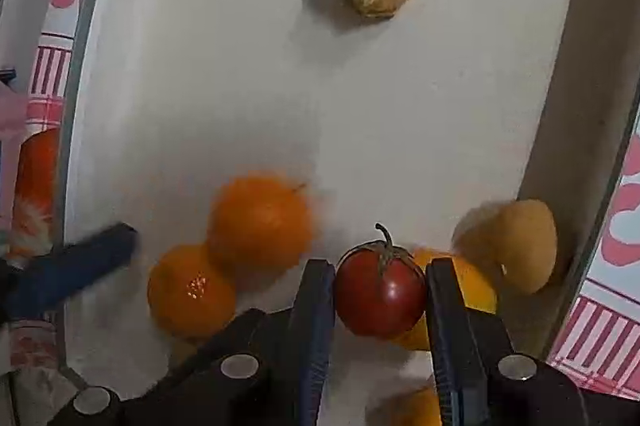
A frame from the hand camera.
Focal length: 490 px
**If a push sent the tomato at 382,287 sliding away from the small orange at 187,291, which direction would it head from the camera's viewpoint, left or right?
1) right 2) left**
1

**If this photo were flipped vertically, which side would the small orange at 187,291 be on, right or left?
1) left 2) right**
1

